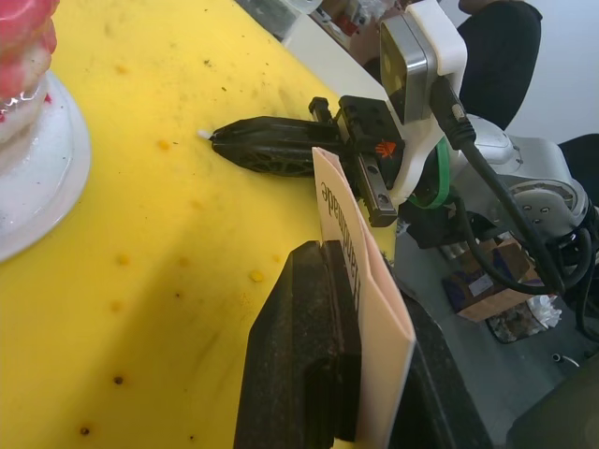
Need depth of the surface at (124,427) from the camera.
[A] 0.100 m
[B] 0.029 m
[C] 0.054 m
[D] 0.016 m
A
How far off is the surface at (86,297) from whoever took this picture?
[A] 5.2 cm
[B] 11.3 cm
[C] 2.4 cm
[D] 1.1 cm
B
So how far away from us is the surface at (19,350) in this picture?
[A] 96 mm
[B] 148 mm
A
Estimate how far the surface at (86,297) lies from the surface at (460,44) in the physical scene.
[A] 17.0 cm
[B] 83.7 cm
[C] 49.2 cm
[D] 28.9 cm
A
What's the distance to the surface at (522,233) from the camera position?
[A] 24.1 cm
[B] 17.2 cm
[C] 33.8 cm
B
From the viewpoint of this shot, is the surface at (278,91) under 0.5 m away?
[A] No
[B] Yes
B
